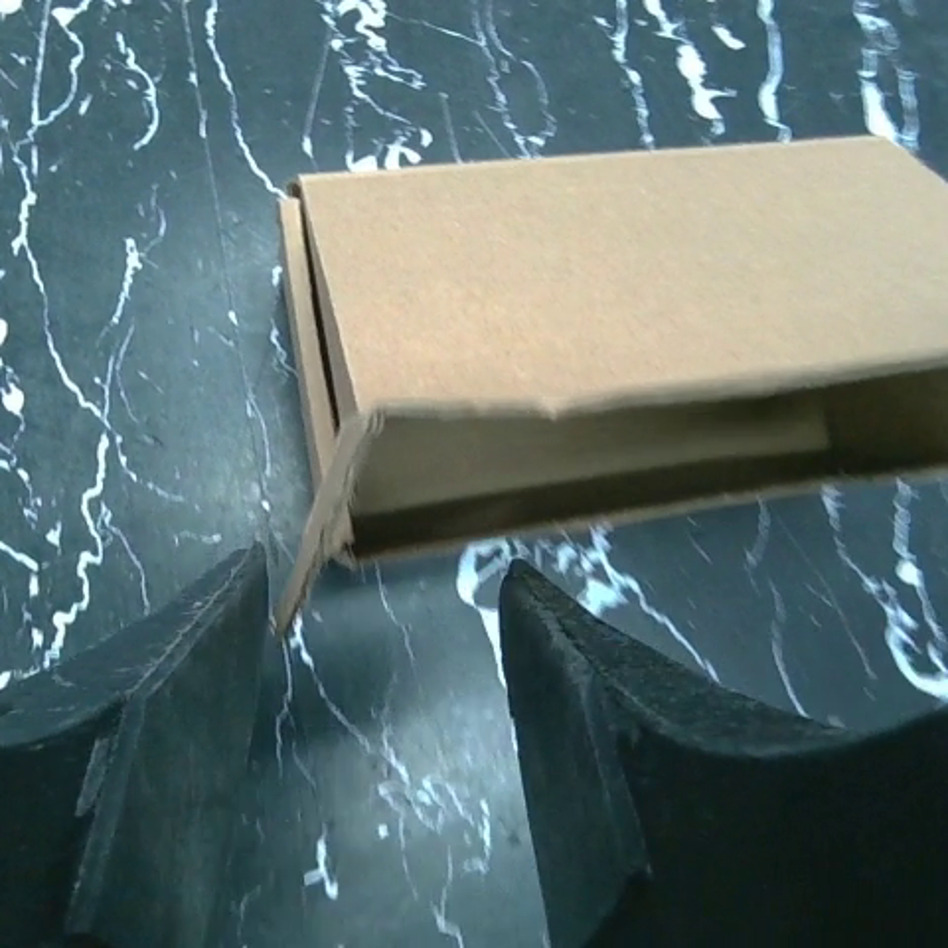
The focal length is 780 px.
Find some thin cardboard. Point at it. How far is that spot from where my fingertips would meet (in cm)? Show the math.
Where the fingertips would meet: at (379, 577), depth ≈ 14.9 cm
Thin cardboard: at (546, 344), depth ≈ 14.9 cm
Forward = object depth − fingertip depth = 14.9 − 14.9 = 0.0 cm
Right of the fingertips ≈ 3.2 cm
Down from the fingertips ≈ -4.5 cm
Straight-line distance = √(forward² + right² + down²) = √(0.0² + 3.2² + (-4.5)²) = 5.5 cm
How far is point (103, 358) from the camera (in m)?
0.23
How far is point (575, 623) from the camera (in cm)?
10.7
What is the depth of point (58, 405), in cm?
22.8
